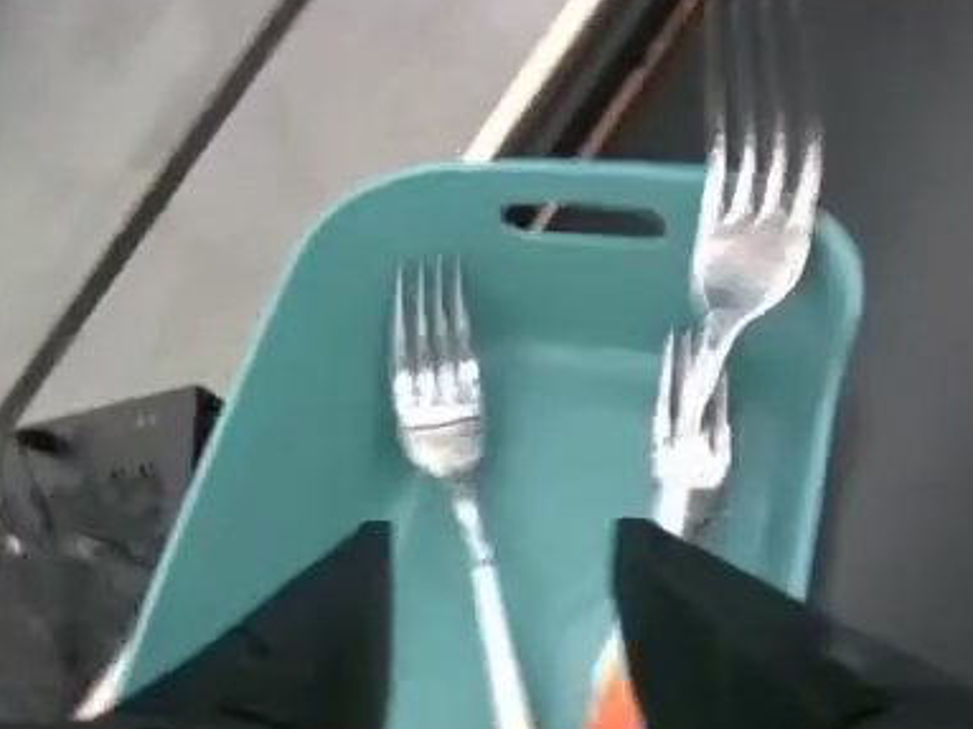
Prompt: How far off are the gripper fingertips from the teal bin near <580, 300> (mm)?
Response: 154 mm

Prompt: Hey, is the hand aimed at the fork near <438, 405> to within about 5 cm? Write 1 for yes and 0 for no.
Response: 1

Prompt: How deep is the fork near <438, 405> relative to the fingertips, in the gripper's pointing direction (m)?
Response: 0.150 m

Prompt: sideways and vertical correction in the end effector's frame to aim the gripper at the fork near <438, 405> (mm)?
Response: 7 mm to the left, then 31 mm down

